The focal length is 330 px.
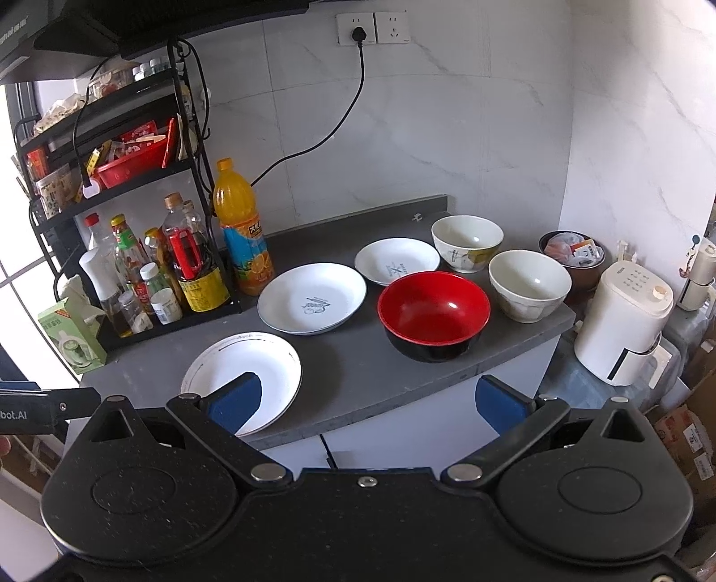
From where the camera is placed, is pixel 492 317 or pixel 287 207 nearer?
pixel 492 317

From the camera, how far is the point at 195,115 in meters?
0.535

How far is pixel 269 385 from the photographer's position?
1.548ft

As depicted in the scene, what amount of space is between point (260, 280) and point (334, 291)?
154 mm

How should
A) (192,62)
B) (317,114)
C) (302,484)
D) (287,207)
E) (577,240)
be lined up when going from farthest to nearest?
(577,240) → (287,207) → (317,114) → (192,62) → (302,484)

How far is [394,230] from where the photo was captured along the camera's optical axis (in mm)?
833

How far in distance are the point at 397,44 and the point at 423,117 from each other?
0.202 meters

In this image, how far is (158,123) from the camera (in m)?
0.518

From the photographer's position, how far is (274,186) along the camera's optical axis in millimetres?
723

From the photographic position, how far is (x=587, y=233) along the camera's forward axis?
1013 millimetres

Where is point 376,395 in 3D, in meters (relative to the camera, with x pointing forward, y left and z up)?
(0.457, -0.008, -0.144)

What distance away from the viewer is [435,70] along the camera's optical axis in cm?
67.7

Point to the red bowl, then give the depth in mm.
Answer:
(432, 310), 542 mm

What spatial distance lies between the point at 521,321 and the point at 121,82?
84.4 cm

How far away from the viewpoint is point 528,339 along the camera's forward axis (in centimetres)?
50.8

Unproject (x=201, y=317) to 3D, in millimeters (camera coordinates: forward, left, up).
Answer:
(601, 336, -48)

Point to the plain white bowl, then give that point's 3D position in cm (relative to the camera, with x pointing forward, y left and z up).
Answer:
[530, 284], at (58.0, -30.3, 1.7)

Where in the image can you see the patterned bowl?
(466, 241)

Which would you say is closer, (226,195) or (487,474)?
(487,474)

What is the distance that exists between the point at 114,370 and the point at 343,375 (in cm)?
48.1
